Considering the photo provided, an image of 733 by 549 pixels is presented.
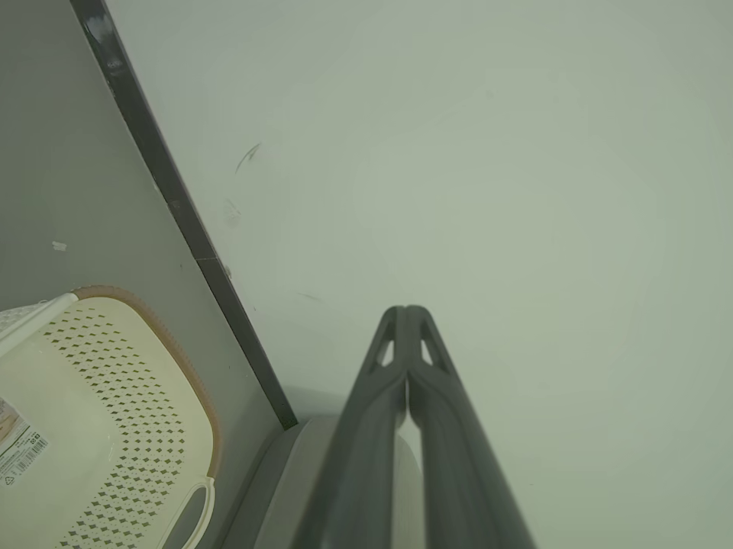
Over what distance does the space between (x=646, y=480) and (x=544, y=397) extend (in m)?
0.361

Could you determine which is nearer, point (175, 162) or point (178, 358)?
point (178, 358)

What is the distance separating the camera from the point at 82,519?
43.7 cm

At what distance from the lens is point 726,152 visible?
39.7 centimetres

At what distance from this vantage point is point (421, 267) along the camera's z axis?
0.637 meters

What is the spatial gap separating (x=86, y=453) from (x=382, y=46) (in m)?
0.627

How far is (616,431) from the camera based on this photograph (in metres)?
0.708

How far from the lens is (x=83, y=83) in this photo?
530 millimetres

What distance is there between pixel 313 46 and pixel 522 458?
2.761ft

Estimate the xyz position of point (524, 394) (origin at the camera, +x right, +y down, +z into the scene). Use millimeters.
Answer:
(308, 236, 698)

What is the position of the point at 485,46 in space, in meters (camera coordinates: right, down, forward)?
(0.146, -0.283, 0.433)

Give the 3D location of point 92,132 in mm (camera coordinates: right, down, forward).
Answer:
(-377, -197, 541)

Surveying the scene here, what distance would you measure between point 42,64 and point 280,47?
293 millimetres

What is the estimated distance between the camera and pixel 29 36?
1.510 feet

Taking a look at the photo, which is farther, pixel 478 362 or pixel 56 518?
pixel 478 362

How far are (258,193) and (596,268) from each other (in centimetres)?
55.3

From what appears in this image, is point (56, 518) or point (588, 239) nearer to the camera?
point (56, 518)

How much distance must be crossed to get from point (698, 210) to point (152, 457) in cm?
78.5

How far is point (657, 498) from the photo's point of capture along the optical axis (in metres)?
0.757

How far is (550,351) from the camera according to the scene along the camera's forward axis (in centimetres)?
64.4

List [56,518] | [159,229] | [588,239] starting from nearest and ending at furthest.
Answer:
[56,518], [588,239], [159,229]

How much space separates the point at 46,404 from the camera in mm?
462

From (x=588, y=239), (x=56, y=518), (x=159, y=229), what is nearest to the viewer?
(x=56, y=518)
